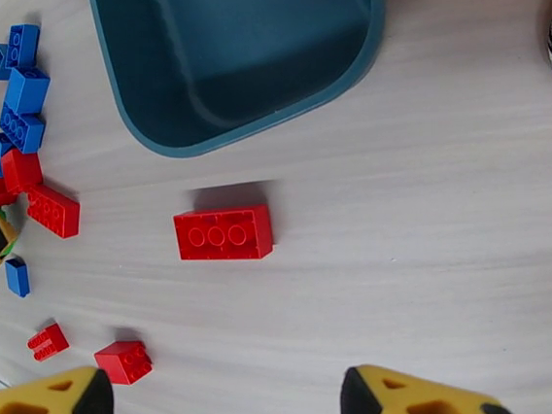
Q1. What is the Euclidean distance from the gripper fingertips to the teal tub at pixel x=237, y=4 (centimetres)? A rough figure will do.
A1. 24

